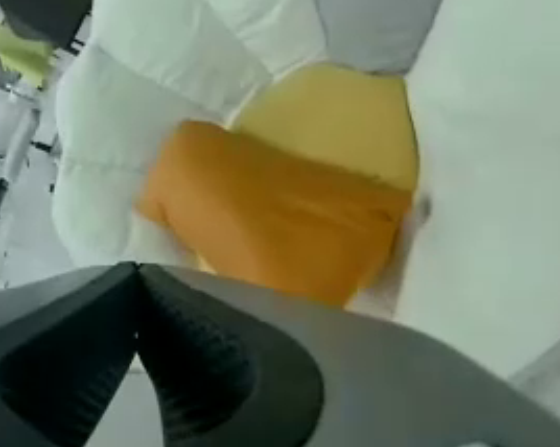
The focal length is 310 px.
Which lies at the greater depth: the spot at x=113, y=224 or the spot at x=427, y=32?

spot at x=113, y=224

I'm wondering how far the spot at x=429, y=126 is from the spot at x=214, y=65. [mm] Number only.

336

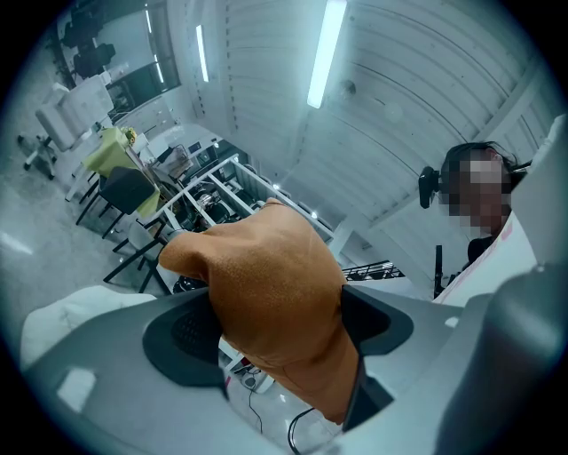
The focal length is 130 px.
Which lies at the greater depth: the spot at x=377, y=137 or the spot at x=256, y=121?

spot at x=256, y=121

I'm wondering how far the spot at x=206, y=212 is from the spot at x=287, y=145. [mm] Number only.

1851

